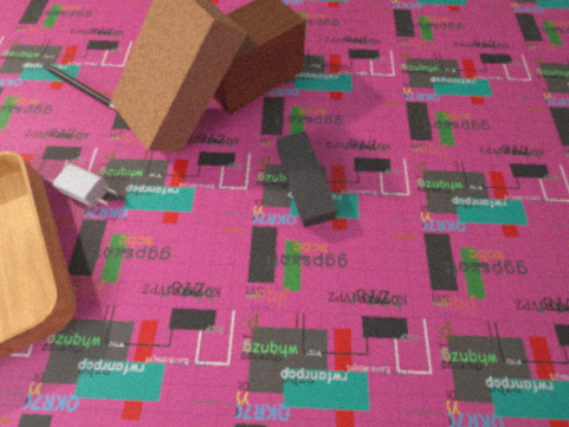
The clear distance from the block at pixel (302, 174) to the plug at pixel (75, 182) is 16cm.
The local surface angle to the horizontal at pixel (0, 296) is 0°.
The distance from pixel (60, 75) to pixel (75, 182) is 16cm.
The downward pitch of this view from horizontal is 64°.
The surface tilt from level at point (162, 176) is 0°.
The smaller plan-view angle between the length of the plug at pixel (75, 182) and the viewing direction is 65°.
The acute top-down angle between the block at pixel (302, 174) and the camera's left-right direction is 74°.
